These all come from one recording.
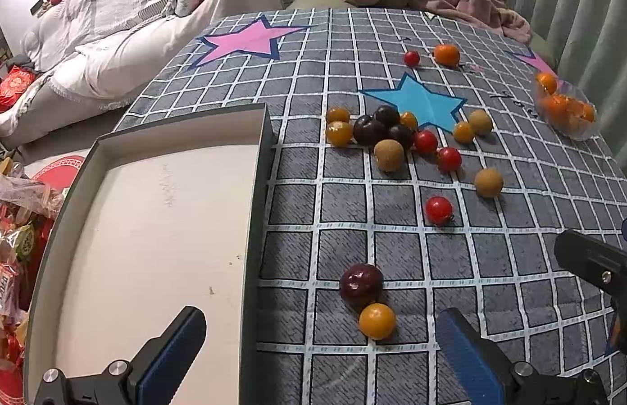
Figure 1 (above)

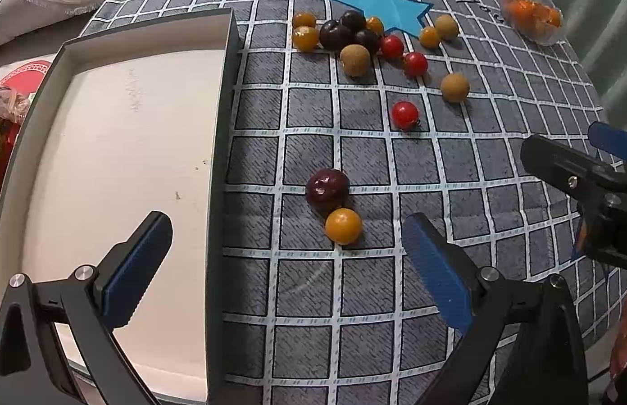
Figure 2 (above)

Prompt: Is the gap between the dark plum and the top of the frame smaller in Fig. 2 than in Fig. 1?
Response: Yes

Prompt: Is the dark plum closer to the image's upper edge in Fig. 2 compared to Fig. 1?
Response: Yes

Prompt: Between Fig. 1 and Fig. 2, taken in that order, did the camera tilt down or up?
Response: Down

